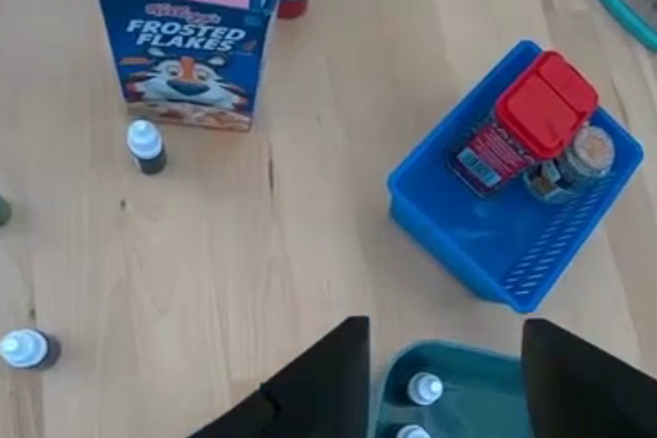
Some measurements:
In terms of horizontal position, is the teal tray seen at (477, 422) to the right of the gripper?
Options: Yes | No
Yes
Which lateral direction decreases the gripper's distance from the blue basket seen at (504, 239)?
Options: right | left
right
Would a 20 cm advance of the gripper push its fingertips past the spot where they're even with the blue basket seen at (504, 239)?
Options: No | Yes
No
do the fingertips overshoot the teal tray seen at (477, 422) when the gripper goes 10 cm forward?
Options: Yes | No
No
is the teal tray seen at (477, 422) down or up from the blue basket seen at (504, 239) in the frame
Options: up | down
down
